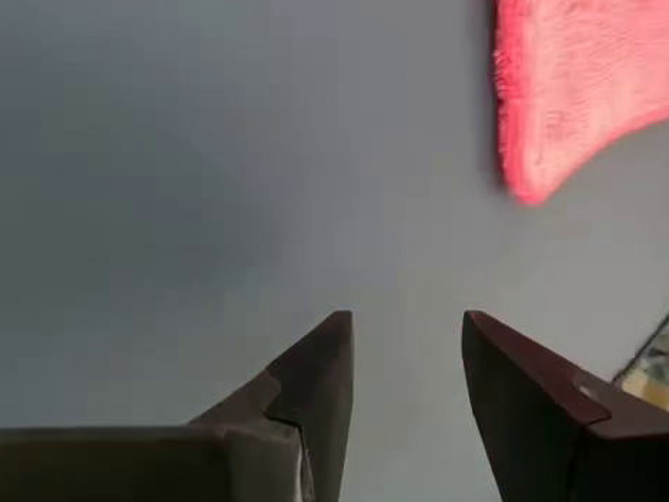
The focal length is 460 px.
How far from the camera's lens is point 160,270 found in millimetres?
108

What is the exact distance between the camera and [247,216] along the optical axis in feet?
0.376

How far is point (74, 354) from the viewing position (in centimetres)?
10.4

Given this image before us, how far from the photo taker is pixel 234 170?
109 millimetres

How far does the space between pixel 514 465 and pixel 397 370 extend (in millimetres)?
94

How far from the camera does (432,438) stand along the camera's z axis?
200 mm

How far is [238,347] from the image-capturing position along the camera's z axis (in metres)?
0.127

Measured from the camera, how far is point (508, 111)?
0.485 ft

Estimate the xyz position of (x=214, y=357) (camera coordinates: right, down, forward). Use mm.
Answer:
(-31, 28, 124)

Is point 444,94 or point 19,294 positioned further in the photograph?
point 444,94

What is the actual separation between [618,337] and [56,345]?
29.8 cm

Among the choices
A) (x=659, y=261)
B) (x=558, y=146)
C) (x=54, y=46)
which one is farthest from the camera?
(x=659, y=261)

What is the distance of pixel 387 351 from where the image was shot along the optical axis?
16.2 cm

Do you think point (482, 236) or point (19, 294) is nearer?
point (19, 294)

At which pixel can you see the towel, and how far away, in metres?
(611, 84), 0.165 metres

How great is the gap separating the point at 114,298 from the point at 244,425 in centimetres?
5.9

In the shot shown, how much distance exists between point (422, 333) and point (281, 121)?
9.6 cm

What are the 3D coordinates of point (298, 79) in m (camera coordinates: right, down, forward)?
(-0.008, -0.040, 0.109)
